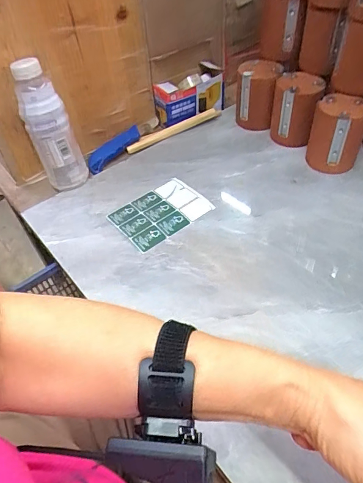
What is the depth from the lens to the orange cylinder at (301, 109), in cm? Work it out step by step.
Edges: (303, 72), (287, 146)
True span parallel to the image plane ≈ 13.4 cm
Span in pixels = √((303 - 287)² + (146 - 72)²) = 76 px
Focal length ≈ 380 px
Depth = focal length · true span / span in pixels = 380 · 13.4 / 76 = 67.0 cm
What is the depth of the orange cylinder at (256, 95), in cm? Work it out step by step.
Edges: (263, 59), (246, 129)
True span parallel to the image plane ≈ 13.5 cm
Span in pixels = √((263 - 246)² + (129 - 59)²) = 72 px
Depth = focal length · true span / span in pixels = 380 · 13.5 / 72 = 71.2 cm
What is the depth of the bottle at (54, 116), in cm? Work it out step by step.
Edges: (18, 59), (77, 187)
True span parallel to the image plane ≈ 22.2 cm
Span in pixels = √((77 - 18)² + (187 - 59)²) = 141 px
Depth = focal length · true span / span in pixels = 380 · 22.2 / 141 = 59.8 cm
